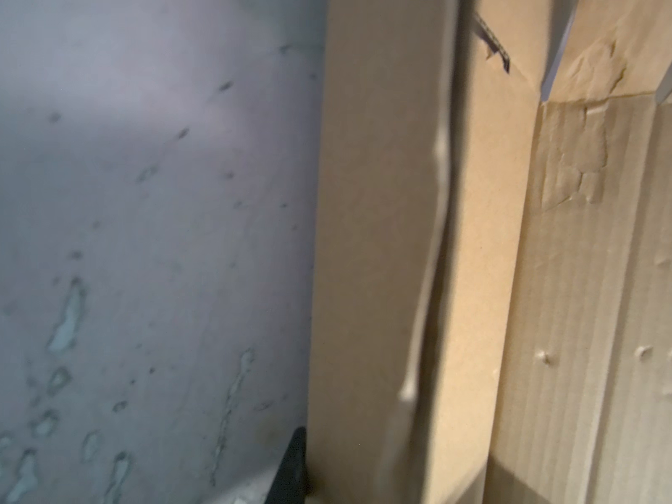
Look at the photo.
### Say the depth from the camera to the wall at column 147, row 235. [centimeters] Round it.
The depth is 7 centimeters.

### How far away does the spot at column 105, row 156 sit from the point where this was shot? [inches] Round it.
Somewhere near 3 inches.

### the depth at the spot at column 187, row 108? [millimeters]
It's 77 millimeters away.

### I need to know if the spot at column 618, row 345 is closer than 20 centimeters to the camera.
yes

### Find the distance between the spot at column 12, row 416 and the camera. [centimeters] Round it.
Roughly 6 centimeters.

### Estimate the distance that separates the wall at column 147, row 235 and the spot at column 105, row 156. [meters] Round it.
Best guess: 0.02 meters.

